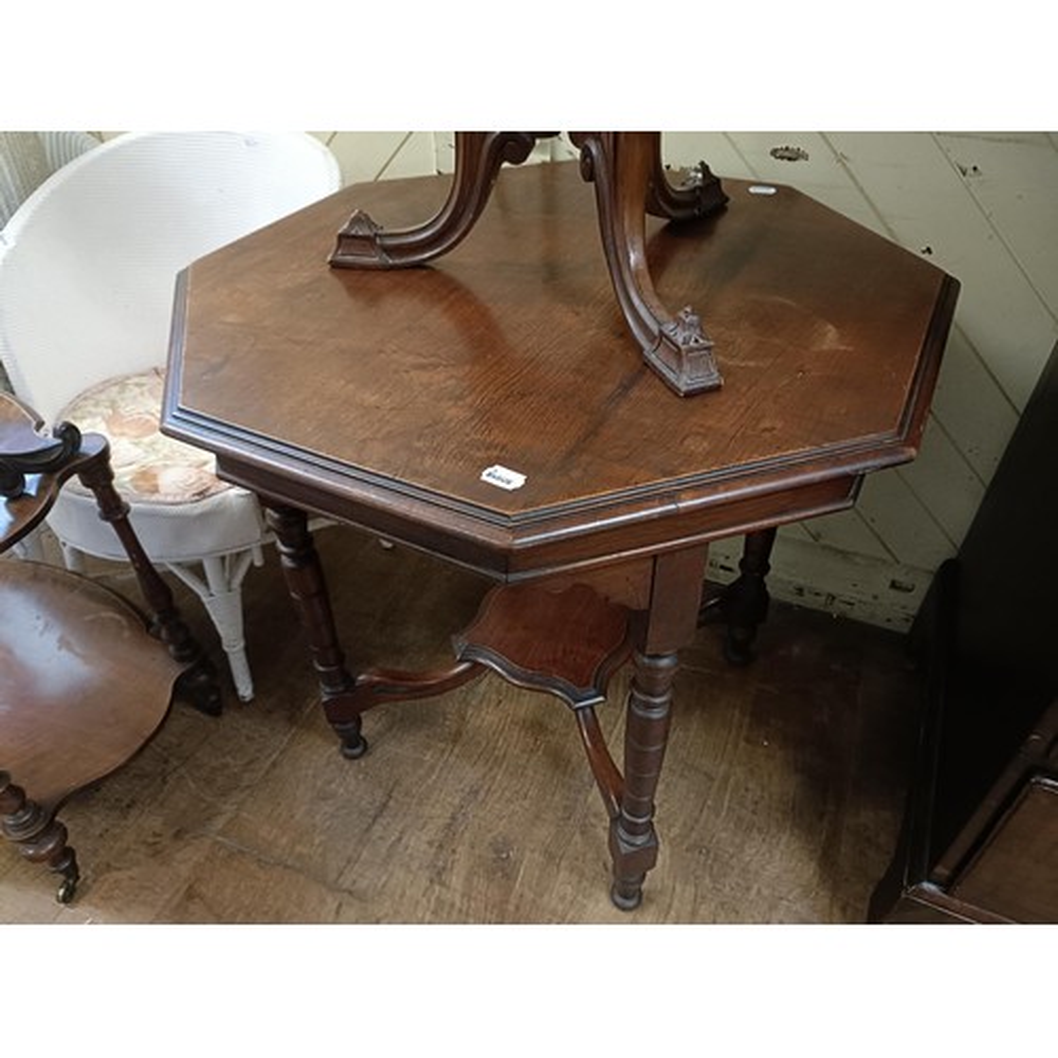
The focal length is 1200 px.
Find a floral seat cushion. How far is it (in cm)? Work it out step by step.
Position in the image: (144, 443)
Endpoints: (92, 388), (197, 500)
Apparent size = √((197 − 92)² + (500 − 388)²) = 154 px
Actual size ≈ 25.3 cm
Distance = focal length × actual size ÷ apparent size = 1200 × 25.3 ÷ 154 = 197.1 cm
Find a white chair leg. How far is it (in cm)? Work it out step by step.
Position in the image: (227, 608)
Endpoints: (216, 557), (246, 701)
Apparent size = √((246 − 216)² + (701 − 557)²) = 147 px
Actual size ≈ 24.8 cm
Distance = focal length × actual size ÷ apparent size = 1200 × 24.8 ÷ 147 = 202.4 cm
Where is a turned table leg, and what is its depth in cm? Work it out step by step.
Position in the image: (652, 716)
Endpoints: (618, 906), (682, 551)
Apparent size = √((682 − 618)² + (906 − 551)²) = 361 px
Actual size ≈ 46.4 cm
Distance = focal length × actual size ÷ apparent size = 1200 × 46.4 ÷ 361 = 154.2 cm
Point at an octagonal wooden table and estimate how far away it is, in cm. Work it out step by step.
Position in the image: (551, 426)
Endpoints: (170, 432), (925, 413)
Apparent size = √((925 − 170)² + (432 − 413)²) = 755 px
Actual size ≈ 91.1 cm
Distance = focal length × actual size ÷ apparent size = 1200 × 91.1 ÷ 755 = 144.8 cm
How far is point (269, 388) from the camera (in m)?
1.440
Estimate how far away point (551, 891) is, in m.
1.912
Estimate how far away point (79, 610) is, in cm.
204.9
